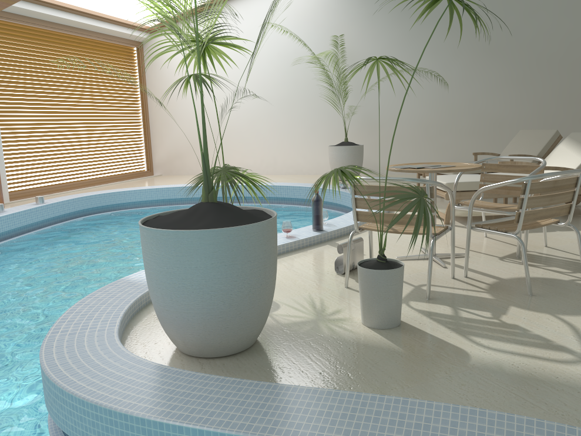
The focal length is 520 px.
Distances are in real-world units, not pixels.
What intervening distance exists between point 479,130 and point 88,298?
8416mm

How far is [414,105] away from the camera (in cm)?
1006

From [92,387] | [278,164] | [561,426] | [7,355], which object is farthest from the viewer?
[278,164]

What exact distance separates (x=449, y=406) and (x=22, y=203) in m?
8.06

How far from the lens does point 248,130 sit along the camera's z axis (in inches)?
444

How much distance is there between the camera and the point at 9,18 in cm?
838

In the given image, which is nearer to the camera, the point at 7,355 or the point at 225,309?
the point at 225,309

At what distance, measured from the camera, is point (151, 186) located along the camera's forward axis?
30.1 ft

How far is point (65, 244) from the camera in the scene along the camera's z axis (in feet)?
20.7

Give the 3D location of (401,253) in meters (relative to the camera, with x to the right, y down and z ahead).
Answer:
(0.91, 0.29, 4.25)

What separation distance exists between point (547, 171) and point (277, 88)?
641 centimetres

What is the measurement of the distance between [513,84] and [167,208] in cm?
655

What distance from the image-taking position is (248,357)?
2.45 m

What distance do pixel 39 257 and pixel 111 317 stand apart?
338 centimetres

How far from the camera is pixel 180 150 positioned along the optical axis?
1191cm

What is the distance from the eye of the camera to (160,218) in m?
2.60

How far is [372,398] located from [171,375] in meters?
0.81

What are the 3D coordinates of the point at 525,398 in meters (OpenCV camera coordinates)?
(0.90, 0.69, 2.01)

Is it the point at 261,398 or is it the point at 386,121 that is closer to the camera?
the point at 261,398

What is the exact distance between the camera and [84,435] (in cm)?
201

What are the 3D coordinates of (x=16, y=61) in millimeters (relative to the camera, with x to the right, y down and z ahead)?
(-4651, -2650, 8833)

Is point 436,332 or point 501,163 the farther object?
point 501,163

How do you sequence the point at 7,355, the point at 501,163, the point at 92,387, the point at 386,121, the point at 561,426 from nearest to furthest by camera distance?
1. the point at 561,426
2. the point at 92,387
3. the point at 7,355
4. the point at 501,163
5. the point at 386,121
